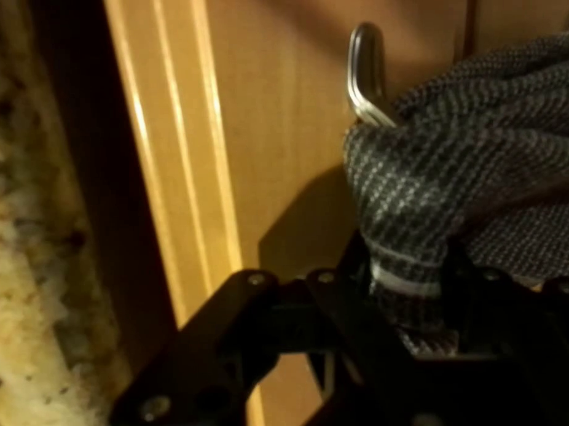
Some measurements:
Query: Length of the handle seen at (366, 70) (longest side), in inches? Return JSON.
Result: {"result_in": 1.3}
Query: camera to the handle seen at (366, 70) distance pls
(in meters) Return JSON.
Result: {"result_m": 0.146}
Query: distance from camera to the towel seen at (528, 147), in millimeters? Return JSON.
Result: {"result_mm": 138}
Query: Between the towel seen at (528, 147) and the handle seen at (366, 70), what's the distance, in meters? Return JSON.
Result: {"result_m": 0.056}
